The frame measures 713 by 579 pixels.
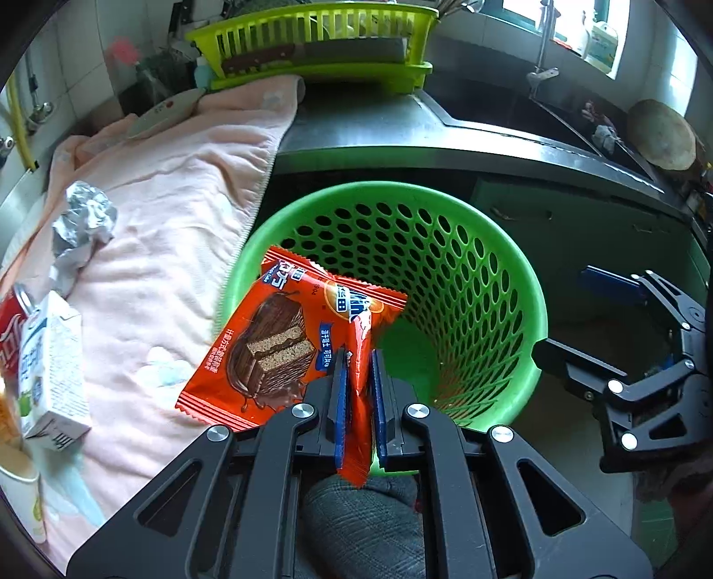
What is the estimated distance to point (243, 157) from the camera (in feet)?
0.84

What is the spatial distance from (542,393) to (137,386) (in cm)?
86.8

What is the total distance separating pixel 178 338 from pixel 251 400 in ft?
0.32

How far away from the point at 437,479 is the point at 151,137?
0.55 meters

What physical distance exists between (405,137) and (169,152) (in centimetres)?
31.1

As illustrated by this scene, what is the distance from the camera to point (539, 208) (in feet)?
1.18

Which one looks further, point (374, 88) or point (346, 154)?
point (374, 88)

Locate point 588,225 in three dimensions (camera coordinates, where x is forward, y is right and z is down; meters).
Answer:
(0.387, 0.446, -0.121)

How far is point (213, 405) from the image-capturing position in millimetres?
96

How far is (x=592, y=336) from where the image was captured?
67.8 centimetres

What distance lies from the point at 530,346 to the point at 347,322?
0.518 ft

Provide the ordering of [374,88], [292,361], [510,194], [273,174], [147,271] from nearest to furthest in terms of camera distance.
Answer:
[292,361] < [147,271] < [273,174] < [510,194] < [374,88]

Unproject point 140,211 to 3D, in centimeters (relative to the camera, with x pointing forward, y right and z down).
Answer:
(20.8, -22.4, -7.8)

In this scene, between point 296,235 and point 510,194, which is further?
point 510,194

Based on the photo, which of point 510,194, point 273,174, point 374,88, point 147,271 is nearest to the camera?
point 147,271

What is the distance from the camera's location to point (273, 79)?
1.028 ft

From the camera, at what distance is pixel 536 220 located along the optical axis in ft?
1.25

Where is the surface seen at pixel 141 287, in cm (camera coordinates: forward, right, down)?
(15.9, -16.3, -0.1)

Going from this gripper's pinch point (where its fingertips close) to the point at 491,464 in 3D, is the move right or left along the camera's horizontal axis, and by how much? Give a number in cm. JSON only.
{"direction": "right", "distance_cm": 3.5}

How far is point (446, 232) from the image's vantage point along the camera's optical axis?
29.0cm

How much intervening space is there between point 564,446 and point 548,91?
105.9 centimetres

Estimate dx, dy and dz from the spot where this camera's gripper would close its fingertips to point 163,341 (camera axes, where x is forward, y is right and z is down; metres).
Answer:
(0.015, -0.129, 0.001)

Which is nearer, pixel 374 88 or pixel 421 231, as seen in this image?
pixel 421 231

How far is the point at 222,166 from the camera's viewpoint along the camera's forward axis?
24.8cm

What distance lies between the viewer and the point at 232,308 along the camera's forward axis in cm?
19.3

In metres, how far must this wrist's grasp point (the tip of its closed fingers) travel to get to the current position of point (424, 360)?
0.30

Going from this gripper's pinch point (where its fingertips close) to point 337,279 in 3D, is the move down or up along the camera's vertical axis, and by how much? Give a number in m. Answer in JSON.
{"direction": "up", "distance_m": 0.039}
